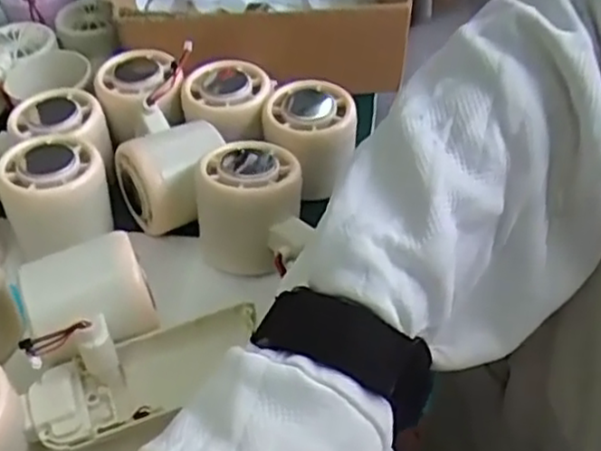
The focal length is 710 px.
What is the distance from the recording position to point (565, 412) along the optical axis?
0.312 meters

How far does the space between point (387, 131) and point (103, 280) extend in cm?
14.4

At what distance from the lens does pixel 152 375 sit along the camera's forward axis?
33.5 cm

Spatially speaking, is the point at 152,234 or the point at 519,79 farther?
the point at 152,234

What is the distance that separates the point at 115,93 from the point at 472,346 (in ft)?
0.902

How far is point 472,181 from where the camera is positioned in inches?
9.98

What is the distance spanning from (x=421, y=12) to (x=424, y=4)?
0.83 inches

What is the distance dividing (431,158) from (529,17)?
0.066 meters

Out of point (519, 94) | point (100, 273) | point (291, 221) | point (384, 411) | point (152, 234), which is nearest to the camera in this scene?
point (384, 411)

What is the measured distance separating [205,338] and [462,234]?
14.2cm

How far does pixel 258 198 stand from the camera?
1.174ft

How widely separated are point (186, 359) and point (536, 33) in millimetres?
208

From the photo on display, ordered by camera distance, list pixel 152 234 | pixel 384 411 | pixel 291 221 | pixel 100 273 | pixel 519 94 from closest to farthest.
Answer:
pixel 384 411 → pixel 519 94 → pixel 100 273 → pixel 291 221 → pixel 152 234

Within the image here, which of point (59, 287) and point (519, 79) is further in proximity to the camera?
point (59, 287)

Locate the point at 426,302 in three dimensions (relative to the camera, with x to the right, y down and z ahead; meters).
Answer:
(0.044, 0.027, 0.248)

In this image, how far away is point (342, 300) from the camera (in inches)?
9.53

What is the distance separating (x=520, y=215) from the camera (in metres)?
0.261

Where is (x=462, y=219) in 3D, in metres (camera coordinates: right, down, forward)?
(0.057, -0.002, 0.251)

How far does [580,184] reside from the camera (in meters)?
0.254

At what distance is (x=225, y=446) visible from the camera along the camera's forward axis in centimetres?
22.2

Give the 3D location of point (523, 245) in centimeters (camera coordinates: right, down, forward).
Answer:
(8.3, 0.8, 26.5)

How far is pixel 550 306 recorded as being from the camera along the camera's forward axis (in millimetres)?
272

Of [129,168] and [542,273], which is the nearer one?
[542,273]
